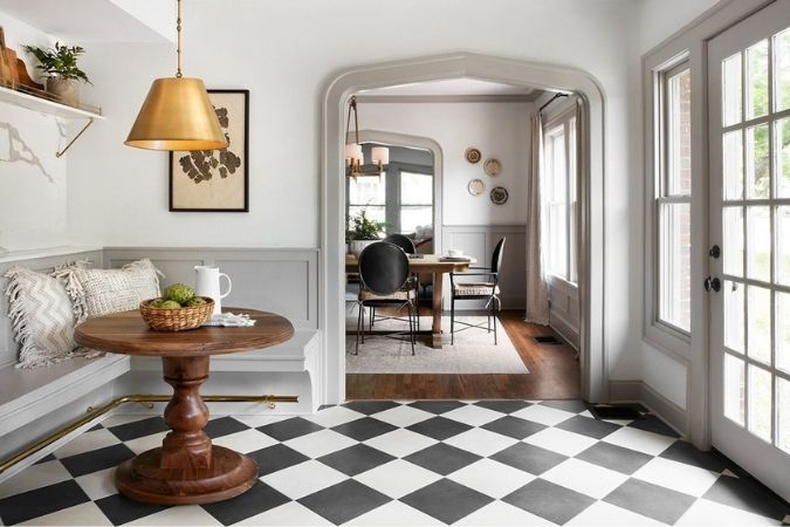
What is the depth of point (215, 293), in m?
3.121
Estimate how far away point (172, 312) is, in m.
2.809
